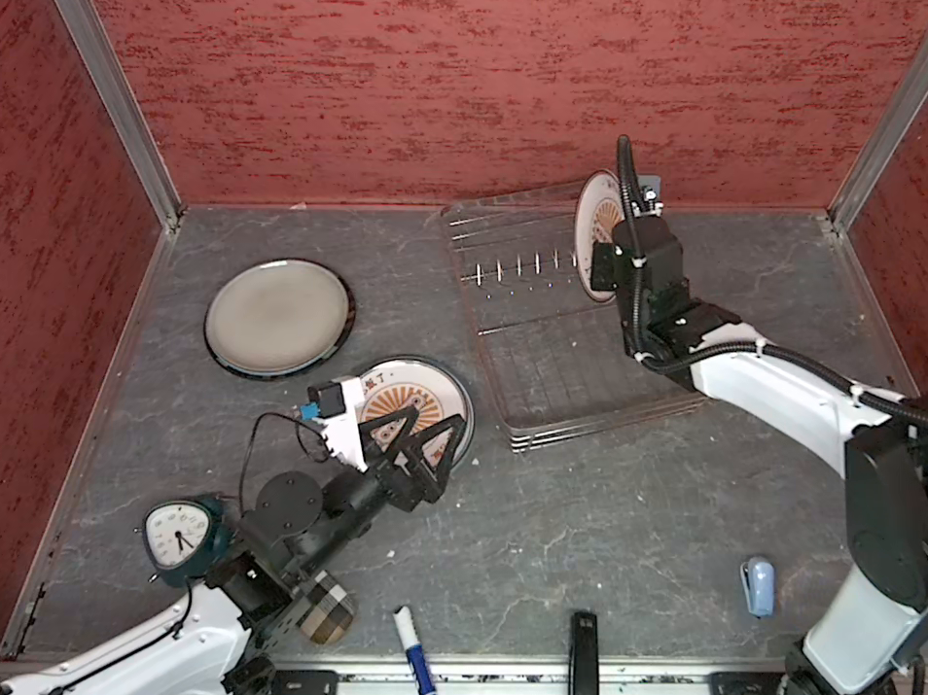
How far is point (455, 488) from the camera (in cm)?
91.8
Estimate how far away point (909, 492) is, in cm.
47.3
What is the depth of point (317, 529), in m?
0.590
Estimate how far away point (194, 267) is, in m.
1.165
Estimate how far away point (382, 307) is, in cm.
111.3
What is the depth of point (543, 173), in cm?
122.5
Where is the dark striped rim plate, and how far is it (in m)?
(272, 319), 1.055 m
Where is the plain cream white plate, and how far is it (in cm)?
(274, 318), 105.7 cm
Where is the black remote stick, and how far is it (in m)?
(583, 629), 0.783 m
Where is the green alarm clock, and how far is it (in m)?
(187, 538), 0.832 m
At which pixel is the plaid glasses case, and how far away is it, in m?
(330, 609), 0.786 m
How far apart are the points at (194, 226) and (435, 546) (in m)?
0.702
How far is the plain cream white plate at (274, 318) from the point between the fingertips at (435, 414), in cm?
39.7
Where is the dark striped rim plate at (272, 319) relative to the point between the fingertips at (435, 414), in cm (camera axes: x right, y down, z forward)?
-26.0, -8.7, 28.8
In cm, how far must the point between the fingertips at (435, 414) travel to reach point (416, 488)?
9.4
